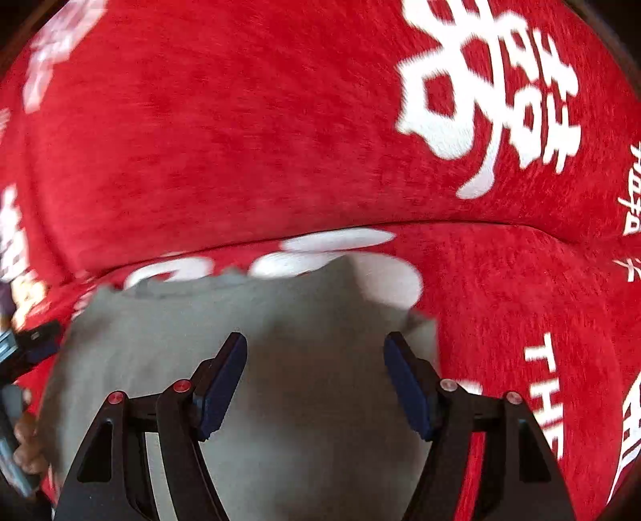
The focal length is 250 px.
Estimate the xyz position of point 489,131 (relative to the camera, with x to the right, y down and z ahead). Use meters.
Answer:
(0.110, -0.089, 0.106)

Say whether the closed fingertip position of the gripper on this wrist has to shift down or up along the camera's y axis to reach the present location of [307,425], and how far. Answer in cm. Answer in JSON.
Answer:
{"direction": "down", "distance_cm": 5.6}

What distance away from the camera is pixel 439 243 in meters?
0.20

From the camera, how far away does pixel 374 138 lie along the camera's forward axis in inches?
4.90

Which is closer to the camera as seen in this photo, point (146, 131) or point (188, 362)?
point (146, 131)

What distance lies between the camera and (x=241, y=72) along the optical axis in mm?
100

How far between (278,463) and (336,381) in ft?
0.21

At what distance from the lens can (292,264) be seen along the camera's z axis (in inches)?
8.34

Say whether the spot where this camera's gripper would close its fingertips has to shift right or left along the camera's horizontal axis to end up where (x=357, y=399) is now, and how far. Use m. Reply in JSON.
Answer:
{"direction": "right", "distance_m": 0.025}

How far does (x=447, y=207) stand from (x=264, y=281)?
0.520ft

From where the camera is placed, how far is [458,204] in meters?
0.16

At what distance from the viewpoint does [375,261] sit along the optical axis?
0.657ft

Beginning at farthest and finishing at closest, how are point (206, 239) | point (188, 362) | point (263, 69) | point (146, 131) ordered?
point (206, 239) > point (188, 362) > point (146, 131) > point (263, 69)

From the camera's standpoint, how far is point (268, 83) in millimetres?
104

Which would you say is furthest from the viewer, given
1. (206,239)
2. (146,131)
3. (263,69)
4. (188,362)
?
(206,239)

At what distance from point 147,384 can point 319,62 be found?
10.53 inches

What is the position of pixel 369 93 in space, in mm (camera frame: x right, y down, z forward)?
(30, -98, 105)

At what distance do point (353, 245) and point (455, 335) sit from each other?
4.50 inches

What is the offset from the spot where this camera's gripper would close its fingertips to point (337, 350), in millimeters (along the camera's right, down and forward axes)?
(14, 14, 27)

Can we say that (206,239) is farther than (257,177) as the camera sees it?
Yes

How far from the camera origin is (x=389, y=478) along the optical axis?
99 millimetres

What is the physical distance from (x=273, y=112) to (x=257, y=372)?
0.17m

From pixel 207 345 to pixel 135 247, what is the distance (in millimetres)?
138

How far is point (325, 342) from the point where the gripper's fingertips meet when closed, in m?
0.03

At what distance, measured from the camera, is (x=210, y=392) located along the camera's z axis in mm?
73

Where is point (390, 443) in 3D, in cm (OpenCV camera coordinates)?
(4.4, 9.8, 11.2)

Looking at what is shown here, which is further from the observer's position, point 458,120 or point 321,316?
point 321,316
